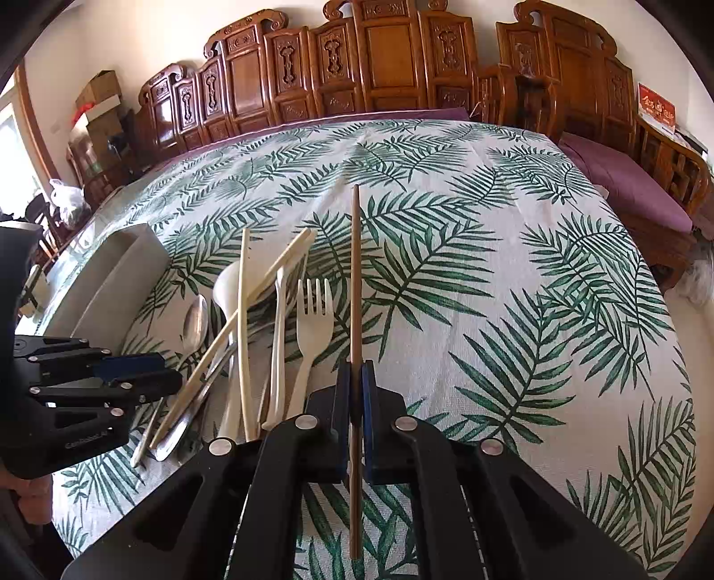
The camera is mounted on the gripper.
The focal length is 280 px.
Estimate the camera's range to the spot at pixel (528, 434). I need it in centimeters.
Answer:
11.1 cm
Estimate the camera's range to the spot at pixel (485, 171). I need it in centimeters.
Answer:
28.2 cm
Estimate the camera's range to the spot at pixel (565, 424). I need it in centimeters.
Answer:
10.8 cm
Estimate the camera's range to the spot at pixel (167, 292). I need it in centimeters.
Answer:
23.0 cm
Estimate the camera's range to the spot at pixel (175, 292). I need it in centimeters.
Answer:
22.7 cm
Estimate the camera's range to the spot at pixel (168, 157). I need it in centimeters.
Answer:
131.6 cm
